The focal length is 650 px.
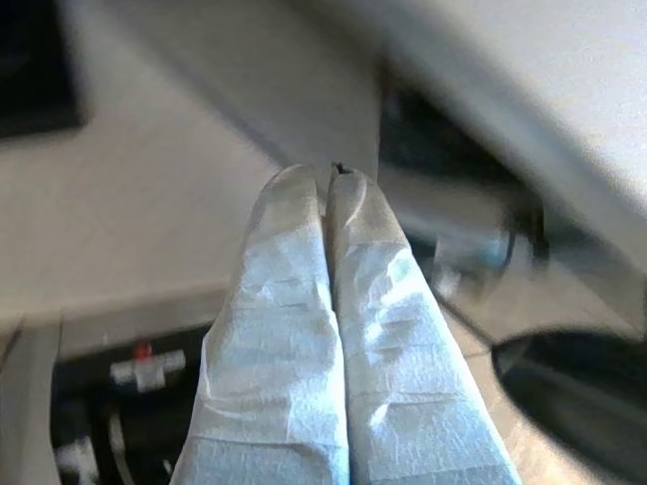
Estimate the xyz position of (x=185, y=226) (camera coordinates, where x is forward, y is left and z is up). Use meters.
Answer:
(0.362, 0.079, 0.009)

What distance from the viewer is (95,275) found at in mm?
353

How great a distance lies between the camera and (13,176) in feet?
1.10

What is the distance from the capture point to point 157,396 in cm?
105.9

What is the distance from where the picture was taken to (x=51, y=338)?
1.01 m

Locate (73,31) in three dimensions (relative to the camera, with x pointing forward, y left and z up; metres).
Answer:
(0.338, 0.136, 0.115)

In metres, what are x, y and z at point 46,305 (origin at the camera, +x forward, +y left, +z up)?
(0.348, 0.154, -0.035)

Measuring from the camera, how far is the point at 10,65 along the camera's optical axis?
32.3 centimetres

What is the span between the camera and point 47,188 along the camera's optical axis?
0.34 m

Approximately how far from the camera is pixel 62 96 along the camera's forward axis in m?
0.33

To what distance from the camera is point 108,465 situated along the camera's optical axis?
3.494ft

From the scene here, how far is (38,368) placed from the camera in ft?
3.33
